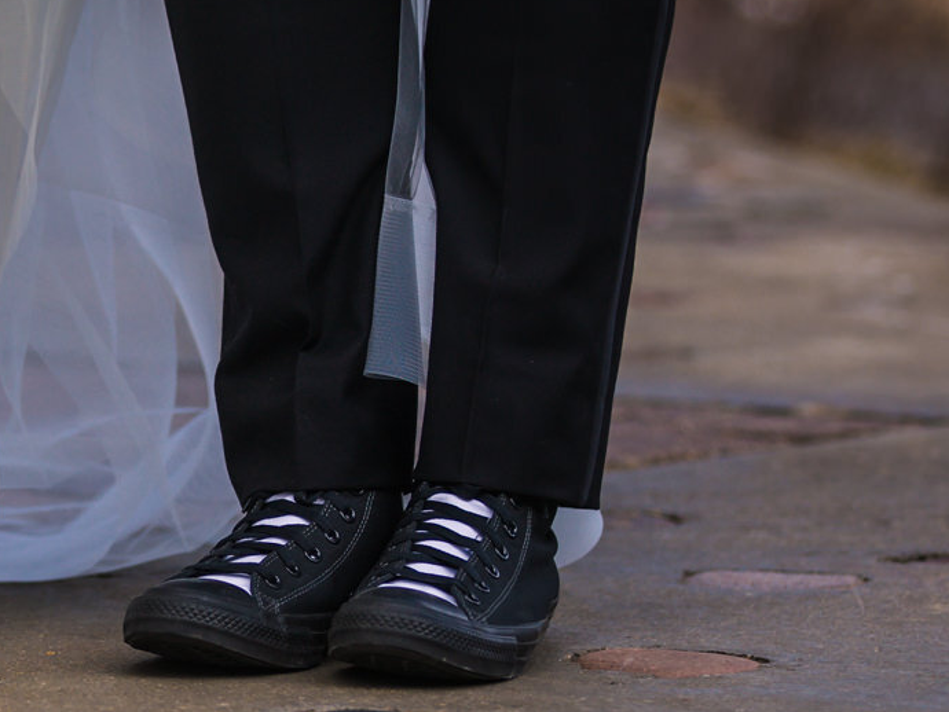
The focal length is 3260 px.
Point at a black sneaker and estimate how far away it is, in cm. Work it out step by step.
Location: (267, 582)
Edge pixels: (139, 648), (399, 502)
Size in pixels = sqrt((399 - 139)^2 + (648 - 502)^2) = 298 px
Real size: about 16.4 cm
Distance = focal length * real size / size in pixels = 3260 * 16.4 / 298 = 179.4 cm
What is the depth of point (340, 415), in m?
1.84
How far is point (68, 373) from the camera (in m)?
2.07
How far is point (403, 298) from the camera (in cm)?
183.0
